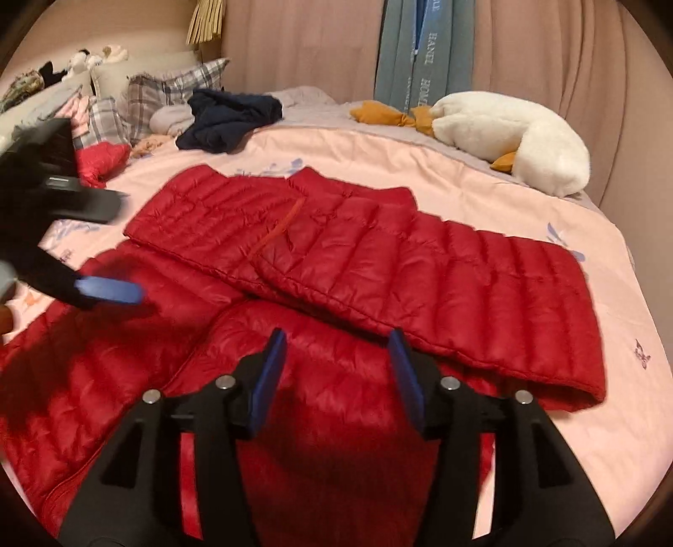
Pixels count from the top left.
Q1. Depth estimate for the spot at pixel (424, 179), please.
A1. Somewhere near 48.6 centimeters.

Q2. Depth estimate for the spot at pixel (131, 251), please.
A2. Somewhere near 22.0 centimeters.

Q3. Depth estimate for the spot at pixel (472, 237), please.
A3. Somewhere near 21.8 centimeters.

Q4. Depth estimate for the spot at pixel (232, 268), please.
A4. Somewhere near 19.7 centimeters.

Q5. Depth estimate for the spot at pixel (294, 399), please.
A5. Somewhere near 13.3 centimeters.

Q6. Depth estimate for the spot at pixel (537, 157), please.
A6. Somewhere near 41.5 centimeters.

